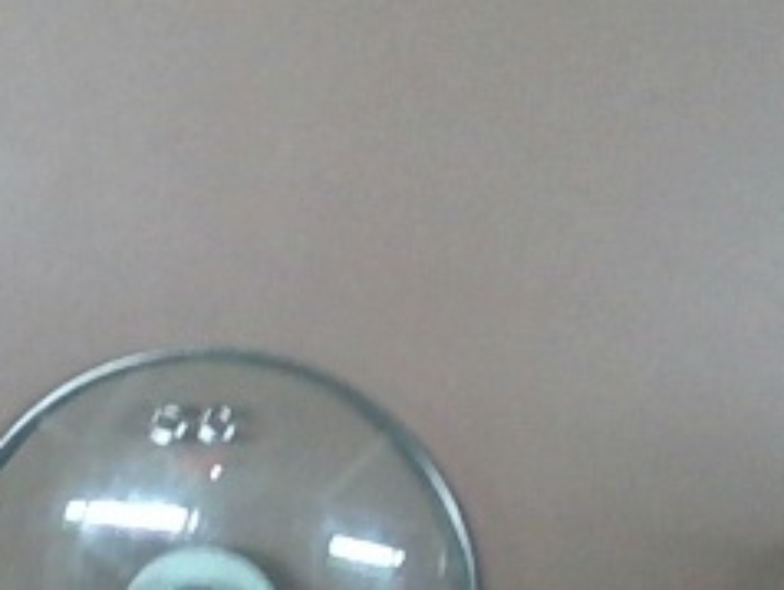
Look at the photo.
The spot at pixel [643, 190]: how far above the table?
About 0.0cm.

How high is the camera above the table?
About 57.0cm.

